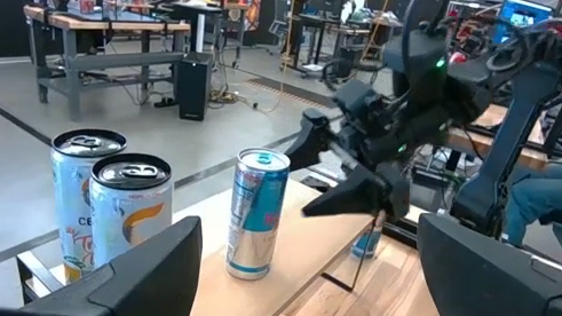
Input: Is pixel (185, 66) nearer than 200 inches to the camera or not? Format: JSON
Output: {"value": true}
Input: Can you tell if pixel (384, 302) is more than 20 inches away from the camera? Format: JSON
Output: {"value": true}
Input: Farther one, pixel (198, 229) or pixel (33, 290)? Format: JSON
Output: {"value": "pixel (33, 290)"}
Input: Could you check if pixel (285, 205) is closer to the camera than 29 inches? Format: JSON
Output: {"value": true}
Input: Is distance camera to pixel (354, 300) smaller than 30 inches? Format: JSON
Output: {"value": true}
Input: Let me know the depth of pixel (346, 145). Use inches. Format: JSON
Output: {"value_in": 16.7}
